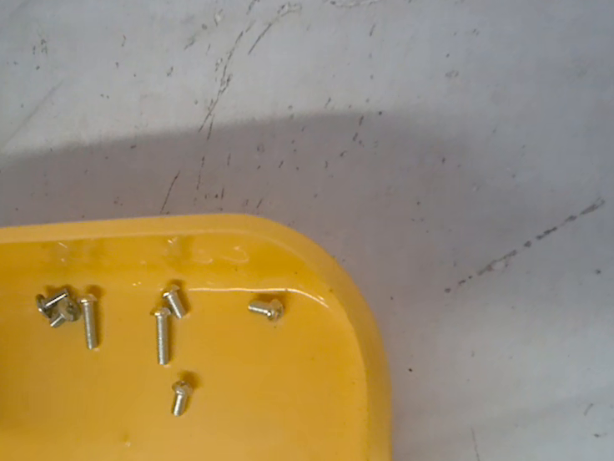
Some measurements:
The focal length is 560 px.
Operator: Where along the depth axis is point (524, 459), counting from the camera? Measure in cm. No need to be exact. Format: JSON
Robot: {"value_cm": 20}
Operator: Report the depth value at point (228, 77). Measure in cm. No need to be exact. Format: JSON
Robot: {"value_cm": 25}
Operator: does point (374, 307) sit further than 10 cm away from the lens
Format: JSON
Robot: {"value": true}
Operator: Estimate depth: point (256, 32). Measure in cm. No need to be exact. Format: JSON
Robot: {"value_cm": 25}
